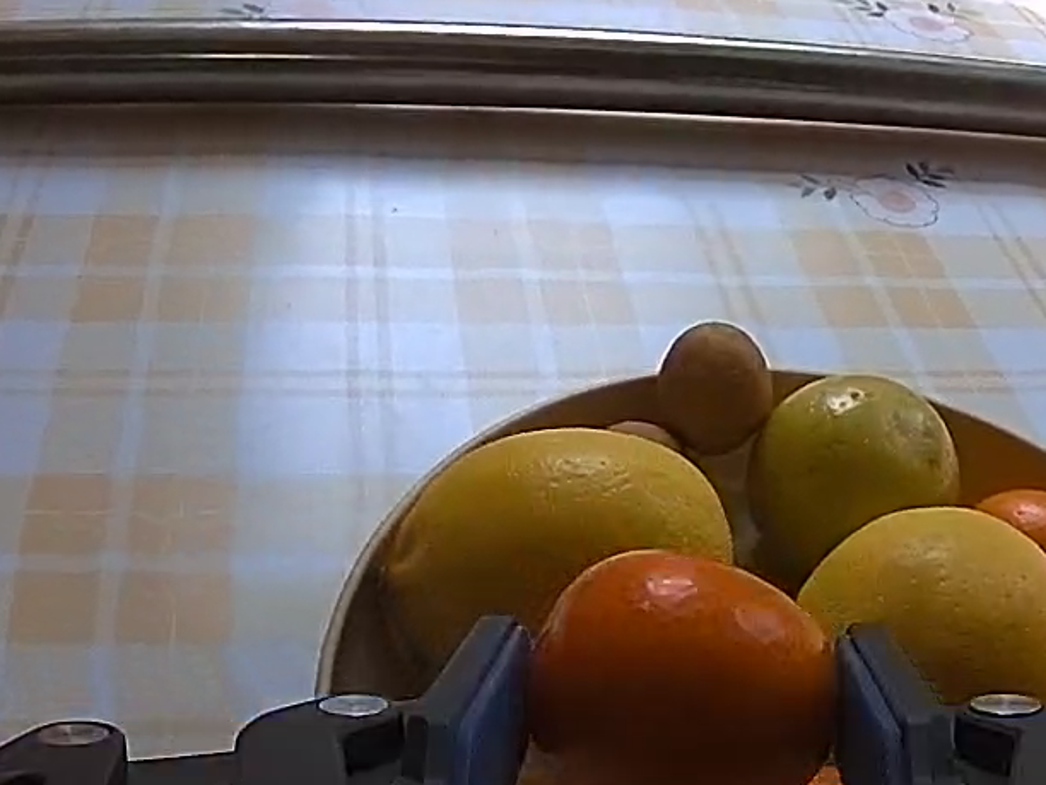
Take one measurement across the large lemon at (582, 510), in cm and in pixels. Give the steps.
Real span: about 6.4 cm
Endpoints: (377, 584), (700, 469)
Apparent span = sqrt((700 - 377)^2 + (584 - 469)^2) = 343 px
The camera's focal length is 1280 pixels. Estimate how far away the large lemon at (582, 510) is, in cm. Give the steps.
Depth = focal length * real span / apparent span = 1280 * 6.4 / 343 = 23.9 cm
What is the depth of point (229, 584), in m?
0.26
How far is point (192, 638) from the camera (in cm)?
24.8
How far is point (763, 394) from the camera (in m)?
0.28
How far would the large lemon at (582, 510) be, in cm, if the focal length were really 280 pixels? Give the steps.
Depth = focal length * real span / apparent span = 280 * 6.4 / 343 = 5.2 cm
